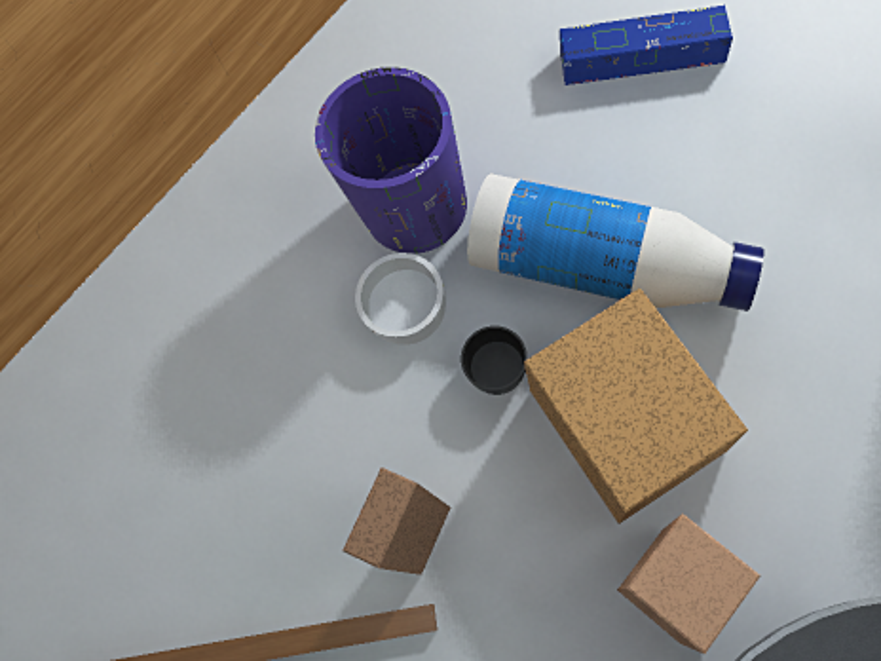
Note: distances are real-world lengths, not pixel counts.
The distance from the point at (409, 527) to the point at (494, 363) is 4.2 inches.
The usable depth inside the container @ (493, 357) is 0.6 inches.
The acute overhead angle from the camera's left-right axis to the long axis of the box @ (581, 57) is 4 degrees.
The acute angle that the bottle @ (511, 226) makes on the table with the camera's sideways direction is 17 degrees.
